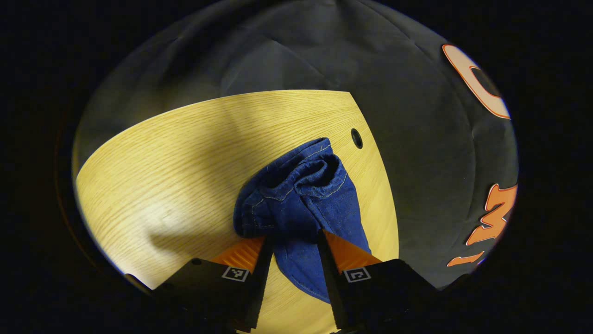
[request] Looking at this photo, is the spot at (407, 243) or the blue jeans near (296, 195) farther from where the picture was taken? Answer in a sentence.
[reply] As for the spot at (407, 243) and the blue jeans near (296, 195), the farther away is the spot at (407, 243).
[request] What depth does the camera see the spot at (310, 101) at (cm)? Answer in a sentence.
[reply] The estimated depth of the spot at (310, 101) from the camera is 24.9 centimetres.
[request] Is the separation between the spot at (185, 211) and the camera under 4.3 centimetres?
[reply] nope
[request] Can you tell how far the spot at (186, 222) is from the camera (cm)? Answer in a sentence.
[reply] The distance between the lens and the spot at (186, 222) is 9.2 centimetres.
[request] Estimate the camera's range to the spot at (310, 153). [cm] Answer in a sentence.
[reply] The range from the camera to the spot at (310, 153) is 19.2 centimetres.
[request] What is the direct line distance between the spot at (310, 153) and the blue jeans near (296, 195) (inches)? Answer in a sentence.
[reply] Measured in 3D, the distance from the spot at (310, 153) to the blue jeans near (296, 195) is 2.8 inches.
